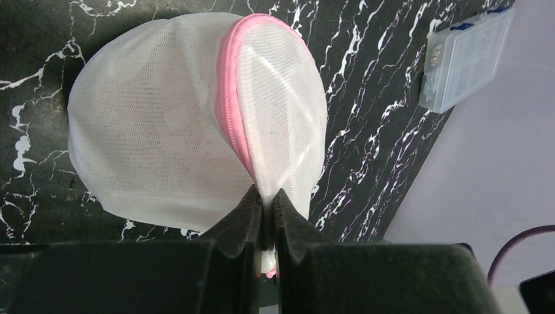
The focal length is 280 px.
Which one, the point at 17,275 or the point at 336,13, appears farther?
the point at 336,13

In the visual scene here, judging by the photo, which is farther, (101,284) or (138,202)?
(138,202)

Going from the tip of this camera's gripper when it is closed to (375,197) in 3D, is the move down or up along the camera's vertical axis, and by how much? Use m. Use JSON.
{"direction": "down", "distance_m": 0.060}

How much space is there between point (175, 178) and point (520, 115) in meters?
0.720

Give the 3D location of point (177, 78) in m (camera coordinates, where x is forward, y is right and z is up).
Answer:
(0.163, -0.055, 0.047)

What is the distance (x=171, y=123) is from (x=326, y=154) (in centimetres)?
29.9

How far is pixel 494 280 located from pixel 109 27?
2.473 ft

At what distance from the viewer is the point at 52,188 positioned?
23.5 centimetres

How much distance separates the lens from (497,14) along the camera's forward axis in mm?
483

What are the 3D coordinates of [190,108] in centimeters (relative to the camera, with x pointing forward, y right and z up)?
(16.3, -4.8, 3.0)

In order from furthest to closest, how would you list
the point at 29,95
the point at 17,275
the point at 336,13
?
the point at 336,13
the point at 17,275
the point at 29,95

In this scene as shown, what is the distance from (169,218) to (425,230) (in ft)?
2.203

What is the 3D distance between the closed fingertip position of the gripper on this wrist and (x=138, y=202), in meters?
0.089

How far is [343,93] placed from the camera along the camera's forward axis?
39.8cm

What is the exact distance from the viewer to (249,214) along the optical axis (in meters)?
0.103

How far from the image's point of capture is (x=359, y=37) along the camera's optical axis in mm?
370

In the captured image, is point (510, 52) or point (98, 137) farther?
point (510, 52)

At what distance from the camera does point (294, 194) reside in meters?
0.146

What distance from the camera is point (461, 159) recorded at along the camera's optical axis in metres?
0.648

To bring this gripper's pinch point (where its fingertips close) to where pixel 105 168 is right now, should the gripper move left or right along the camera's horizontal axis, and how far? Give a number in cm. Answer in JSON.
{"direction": "left", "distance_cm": 10.4}

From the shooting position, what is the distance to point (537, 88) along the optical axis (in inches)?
22.69

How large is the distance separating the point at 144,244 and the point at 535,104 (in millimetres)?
783

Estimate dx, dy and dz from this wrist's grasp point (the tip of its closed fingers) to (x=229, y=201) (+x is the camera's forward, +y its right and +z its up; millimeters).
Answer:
(12, -22, -6)

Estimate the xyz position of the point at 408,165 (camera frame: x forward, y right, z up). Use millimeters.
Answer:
(611, 294, -12)

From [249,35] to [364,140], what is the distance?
0.378 metres

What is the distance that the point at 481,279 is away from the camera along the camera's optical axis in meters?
0.032

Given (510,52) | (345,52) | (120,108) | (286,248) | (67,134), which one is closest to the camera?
(286,248)
